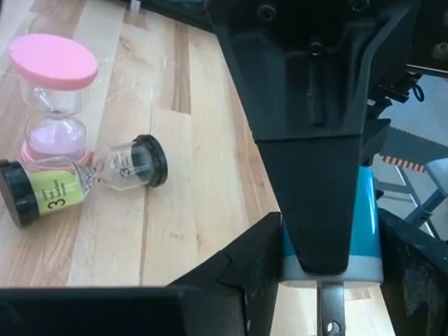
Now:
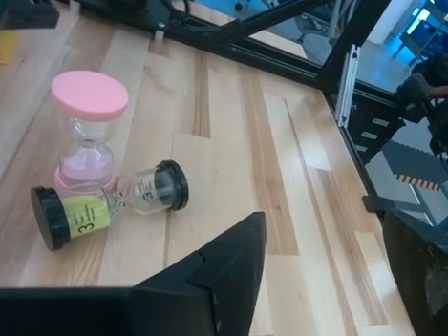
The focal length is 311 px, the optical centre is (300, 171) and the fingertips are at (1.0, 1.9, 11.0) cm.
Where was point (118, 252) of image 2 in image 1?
[94, 229]
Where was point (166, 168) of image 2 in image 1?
[143, 143]
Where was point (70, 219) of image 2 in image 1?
[38, 194]
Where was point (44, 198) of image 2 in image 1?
[8, 172]
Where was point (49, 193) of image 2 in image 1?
[13, 167]
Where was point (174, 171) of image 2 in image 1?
[152, 146]
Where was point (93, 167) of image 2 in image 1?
[63, 141]
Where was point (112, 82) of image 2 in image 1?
[78, 47]
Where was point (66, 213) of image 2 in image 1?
[33, 188]
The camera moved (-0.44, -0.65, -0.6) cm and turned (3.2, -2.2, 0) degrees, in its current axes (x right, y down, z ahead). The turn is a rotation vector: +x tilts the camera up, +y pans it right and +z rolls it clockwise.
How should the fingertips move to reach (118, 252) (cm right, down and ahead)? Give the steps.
Match in image 1: (94, 229)
Lens distortion: small
With the camera's turn undone = (94, 229) rotated by (-3.2, 2.2, 0) degrees = (108, 246)
Disparity in x = 108 - 118 = -10 px
Pixels from centre = 108 - 300 = -192 px
Depth = (focal length × move right - pixels from centre × move ahead) / disparity = (311 × (-0.44) - (-192) × (-0.6)) / (-10) = (-136.84 - 115.2) / (-10) = -252.04 / (-10) = 25.2 cm
Right of the camera ≈ -14.9 cm
Down from the camera ≈ 6.7 cm
Offset = (right, down, depth) - fingertips = (-14.9, 6.7, 25.2) - (1.0, 1.9, 11.0) = (-15.9, 4.8, 14.2) cm
Is that point where the fingertips would close? no
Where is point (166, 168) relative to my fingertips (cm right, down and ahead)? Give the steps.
Match in image 1: (143, 143)
Lens distortion: small
With the camera's turn undone = (143, 143) rotated by (-3.2, 2.2, 0) degrees = (158, 161)
Disparity in x = 158 - 166 = -8 px, too small to triangulate
Depth by eye ≈ 26.9 cm
Right of the camera = (x - centre x) × depth / focal length = (166 - 300) × 26.9 / 311 = -11.6 cm
Down from the camera = (y - centre y) × depth / focal length = (168 - 171) × 26.9 / 311 = -0.3 cm
Offset = (right, down, depth) - fingertips = (-11.6, -0.3, 26.9) - (1.0, 1.9, 11.0) = (-12.6, -2.2, 15.9) cm
Is that point where the fingertips would close? no
